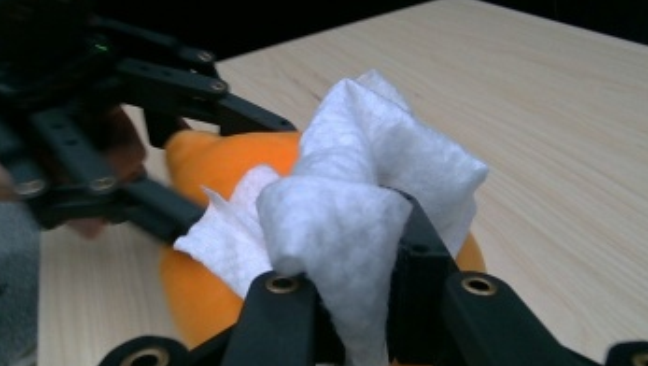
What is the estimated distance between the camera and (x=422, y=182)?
97 mm

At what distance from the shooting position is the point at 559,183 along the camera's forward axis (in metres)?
0.29

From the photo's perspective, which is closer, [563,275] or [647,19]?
[563,275]

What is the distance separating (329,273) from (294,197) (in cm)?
1.6

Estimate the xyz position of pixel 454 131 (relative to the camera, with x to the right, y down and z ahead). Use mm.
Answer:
(111, -43, 347)

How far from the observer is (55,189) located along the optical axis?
0.14 metres

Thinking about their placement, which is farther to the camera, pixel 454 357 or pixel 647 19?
pixel 647 19

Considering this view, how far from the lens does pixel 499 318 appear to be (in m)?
0.06

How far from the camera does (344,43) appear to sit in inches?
20.80

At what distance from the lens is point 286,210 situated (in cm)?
7.7

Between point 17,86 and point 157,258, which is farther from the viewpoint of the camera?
point 157,258

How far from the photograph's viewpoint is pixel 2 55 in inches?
6.05

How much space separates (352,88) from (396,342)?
0.187 ft

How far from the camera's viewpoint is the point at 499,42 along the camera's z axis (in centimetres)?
48.9

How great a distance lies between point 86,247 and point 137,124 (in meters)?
0.17

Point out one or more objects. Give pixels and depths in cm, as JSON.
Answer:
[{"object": "crumpled white wipe", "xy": [359, 197], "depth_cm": 7.5}]

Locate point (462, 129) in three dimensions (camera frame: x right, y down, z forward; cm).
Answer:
(11.8, -4.5, 34.9)

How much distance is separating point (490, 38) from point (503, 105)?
0.17m
